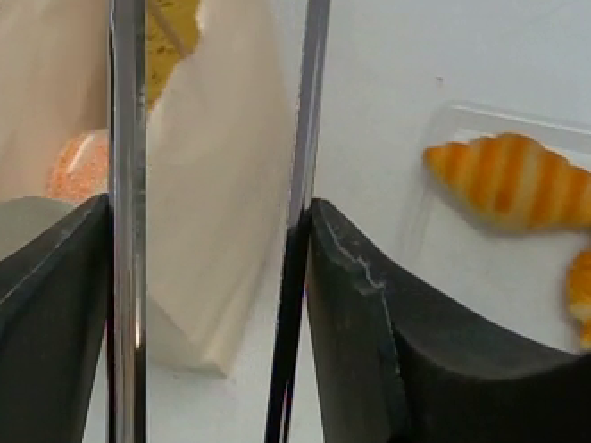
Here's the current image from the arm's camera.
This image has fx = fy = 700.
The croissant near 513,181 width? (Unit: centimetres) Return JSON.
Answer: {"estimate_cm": 6.9}
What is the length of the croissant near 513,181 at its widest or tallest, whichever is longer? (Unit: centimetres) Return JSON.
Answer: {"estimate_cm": 12.6}
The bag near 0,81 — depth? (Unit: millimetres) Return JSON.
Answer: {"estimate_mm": 456}
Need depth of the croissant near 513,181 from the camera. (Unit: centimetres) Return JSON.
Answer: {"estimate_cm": 53.4}
